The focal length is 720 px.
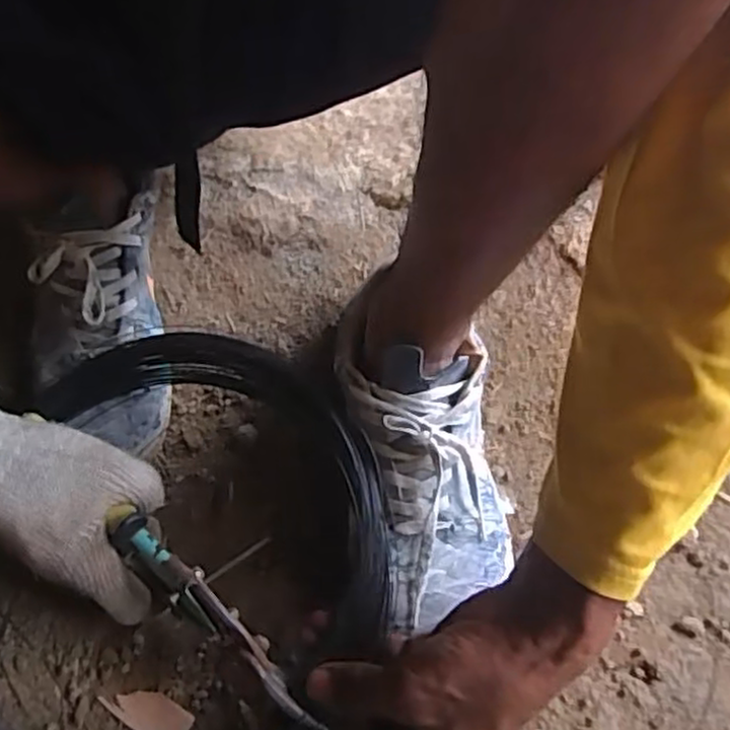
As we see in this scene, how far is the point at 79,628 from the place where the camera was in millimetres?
443

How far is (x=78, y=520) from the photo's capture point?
1.223 ft

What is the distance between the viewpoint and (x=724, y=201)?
307 millimetres

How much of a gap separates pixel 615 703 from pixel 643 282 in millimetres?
281

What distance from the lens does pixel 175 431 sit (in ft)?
1.752

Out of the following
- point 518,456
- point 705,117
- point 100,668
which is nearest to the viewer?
point 705,117

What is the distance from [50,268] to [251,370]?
6.29 inches

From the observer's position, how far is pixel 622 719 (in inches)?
17.93

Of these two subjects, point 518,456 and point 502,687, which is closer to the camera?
point 502,687

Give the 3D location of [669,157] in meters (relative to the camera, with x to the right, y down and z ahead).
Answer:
(0.121, -0.083, 0.326)

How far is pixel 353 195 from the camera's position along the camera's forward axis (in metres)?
0.620

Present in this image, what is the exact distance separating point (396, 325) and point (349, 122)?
288mm

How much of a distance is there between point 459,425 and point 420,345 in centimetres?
6.4

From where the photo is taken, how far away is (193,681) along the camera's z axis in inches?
17.08

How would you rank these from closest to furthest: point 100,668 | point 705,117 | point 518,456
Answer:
1. point 705,117
2. point 100,668
3. point 518,456

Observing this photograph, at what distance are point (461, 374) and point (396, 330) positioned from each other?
0.059 m

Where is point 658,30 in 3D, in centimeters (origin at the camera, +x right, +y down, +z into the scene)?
(8.7, -10.2, 24.8)

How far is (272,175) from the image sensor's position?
61.3 centimetres

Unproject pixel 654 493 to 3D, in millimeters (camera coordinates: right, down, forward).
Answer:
(118, 55, 321)

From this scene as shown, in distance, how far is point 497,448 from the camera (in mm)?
568

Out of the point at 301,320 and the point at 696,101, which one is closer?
the point at 696,101

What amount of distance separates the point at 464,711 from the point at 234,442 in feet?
0.875
